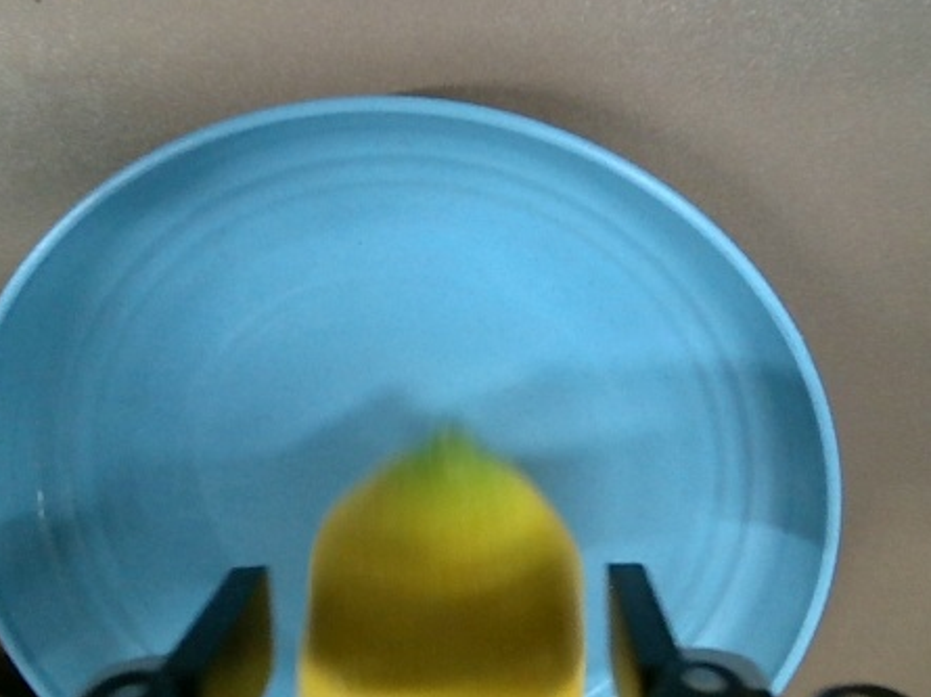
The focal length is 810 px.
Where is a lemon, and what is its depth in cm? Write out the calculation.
Pixel: (444, 631)
Endpoints: (308, 614), (582, 614)
Apparent size = 582 - 308 = 274 px
Real size ≈ 5.1 cm
Depth = focal length * real size / apparent size = 810 * 5.1 / 274 = 15.1 cm
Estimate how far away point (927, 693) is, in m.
0.220
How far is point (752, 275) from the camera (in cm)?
15.7
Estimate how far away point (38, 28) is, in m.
0.173
